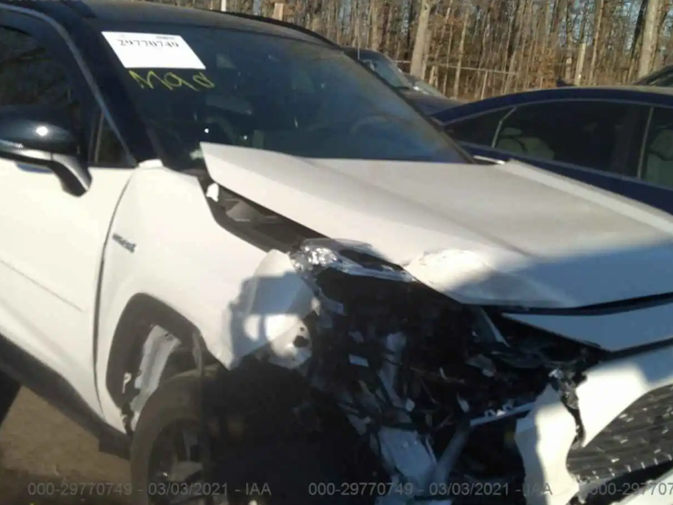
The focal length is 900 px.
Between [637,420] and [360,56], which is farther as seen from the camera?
[360,56]

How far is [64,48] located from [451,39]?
2869 cm

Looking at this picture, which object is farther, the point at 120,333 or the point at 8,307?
the point at 8,307

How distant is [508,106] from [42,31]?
3281 millimetres

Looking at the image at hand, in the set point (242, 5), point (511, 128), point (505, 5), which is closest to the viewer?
point (511, 128)

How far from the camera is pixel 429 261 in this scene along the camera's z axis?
2139 mm

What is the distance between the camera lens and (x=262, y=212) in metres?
2.51

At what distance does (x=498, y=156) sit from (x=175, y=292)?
3451mm

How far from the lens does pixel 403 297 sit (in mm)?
2133

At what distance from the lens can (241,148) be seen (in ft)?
9.10

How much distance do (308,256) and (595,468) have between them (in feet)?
2.73

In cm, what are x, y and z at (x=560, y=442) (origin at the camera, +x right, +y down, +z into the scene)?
(49, 42, 197)

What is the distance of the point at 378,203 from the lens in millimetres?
2501

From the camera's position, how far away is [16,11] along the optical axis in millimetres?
3672

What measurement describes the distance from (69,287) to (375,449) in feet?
4.82

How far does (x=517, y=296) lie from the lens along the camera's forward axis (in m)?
2.09

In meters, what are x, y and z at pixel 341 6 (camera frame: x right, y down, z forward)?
(0.14, -7.77, 28.72)

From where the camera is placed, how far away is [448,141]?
3.88 metres

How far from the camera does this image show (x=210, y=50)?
11.3 feet

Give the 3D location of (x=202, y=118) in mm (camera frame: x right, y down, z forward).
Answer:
(-462, -462, 3098)

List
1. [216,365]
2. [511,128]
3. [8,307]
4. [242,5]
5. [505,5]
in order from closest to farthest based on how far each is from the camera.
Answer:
[216,365], [8,307], [511,128], [242,5], [505,5]

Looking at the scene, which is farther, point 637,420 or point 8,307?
point 8,307

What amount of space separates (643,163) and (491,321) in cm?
334
